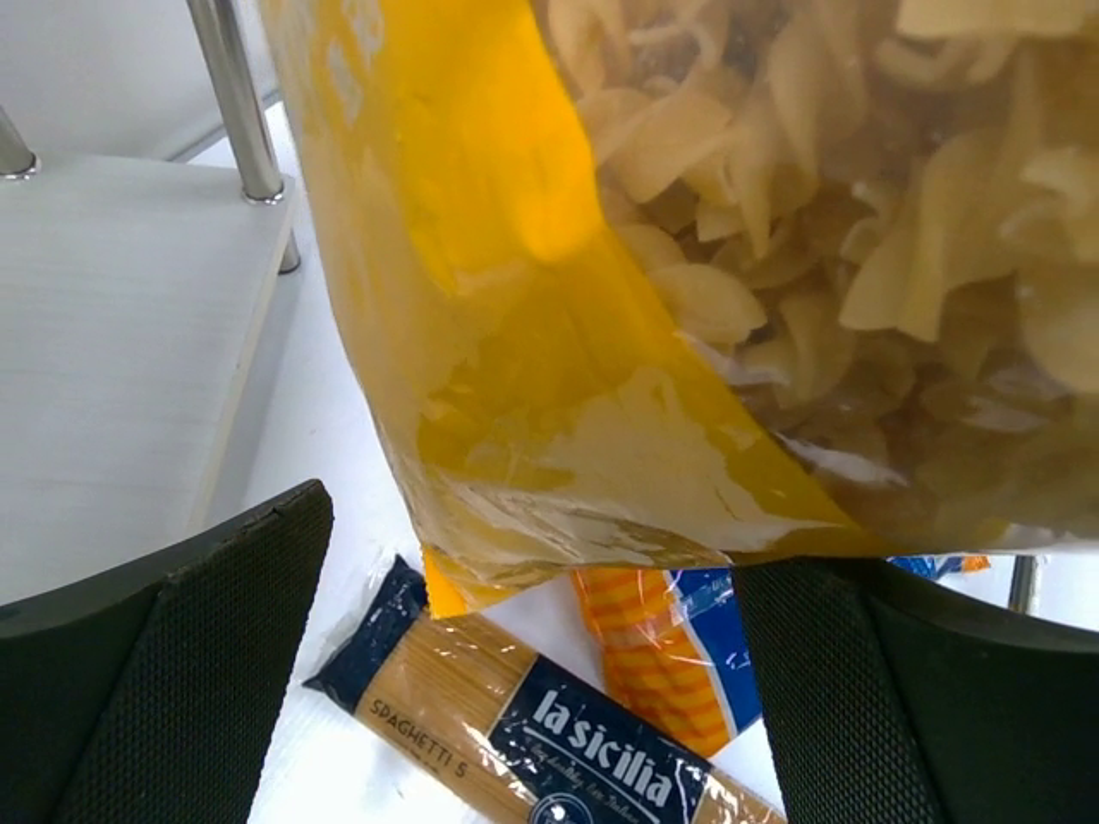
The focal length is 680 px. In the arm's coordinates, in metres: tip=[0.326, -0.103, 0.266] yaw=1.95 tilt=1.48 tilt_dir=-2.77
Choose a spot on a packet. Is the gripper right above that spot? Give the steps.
Packet: pixel (528, 742)
Going straight down, the gripper lands at: (496, 705)
Error right in the picture ≈ 0.017 m
Error up in the picture ≈ -0.017 m
Picture right, in the arm's axes = (cos(yaw), sin(yaw)) = (cos(1.95), sin(1.95)) = (-0.370, 0.929)
Picture up, in the arm's axes = (-sin(yaw), cos(yaw)) = (-0.929, -0.370)
Move = error right × picture right + error up × picture up = 0.017 × (-0.370, 0.929) + (-0.017) × (-0.929, -0.370) = (0.010, 0.022) m
Goal = tip + move = (0.326, -0.103) + (0.010, 0.022) = (0.336, -0.081) m
Distance to move = √(0.010² + 0.022²) = 0.024 m
Lined up (within 0.02 m)? 0.024 ≥ 0.02, so no
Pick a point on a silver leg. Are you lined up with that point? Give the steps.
Silver leg: pixel (218, 30)
Going straight down, the gripper lands at: (496, 705)
Error right in the picture ≈ -0.168 m
Error up in the picture ≈ 0.297 m
Picture right, in the arm's axes = (cos(yaw), sin(yaw)) = (cos(1.95), sin(1.95)) = (-0.370, 0.929)
Picture up, in the arm's axes = (-sin(yaw), cos(yaw)) = (-0.929, -0.370)
Move = error right × picture right + error up × picture up = -0.168 × (-0.370, 0.929) + 0.297 × (-0.929, -0.370) = (-0.214, -0.266) m
Goal = tip + move = (0.326, -0.103) + (-0.214, -0.266) = (0.112, -0.369) m
Distance to move = √((-0.214)² + (-0.266)²) = 0.341 m
Lined up (within 0.02 m)? 0.341 ≥ 0.02, so no
